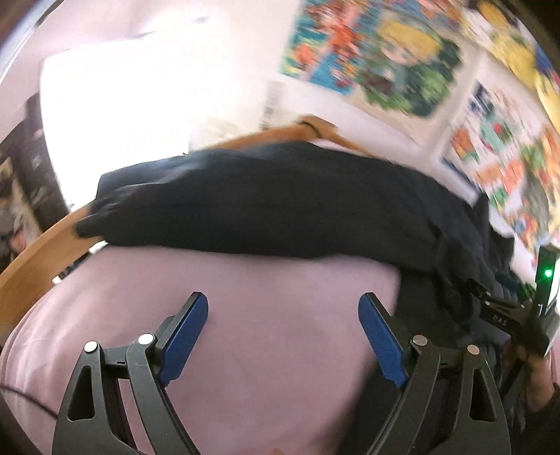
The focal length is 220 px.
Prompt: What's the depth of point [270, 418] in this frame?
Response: Point [270, 418] sits about 8.4 cm away.

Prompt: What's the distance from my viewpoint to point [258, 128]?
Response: Somewhere near 70.8 cm.

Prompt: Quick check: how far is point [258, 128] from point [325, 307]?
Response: It's about 73.0 cm.

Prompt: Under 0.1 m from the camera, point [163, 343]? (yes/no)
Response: yes

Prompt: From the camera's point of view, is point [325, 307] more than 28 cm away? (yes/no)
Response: no

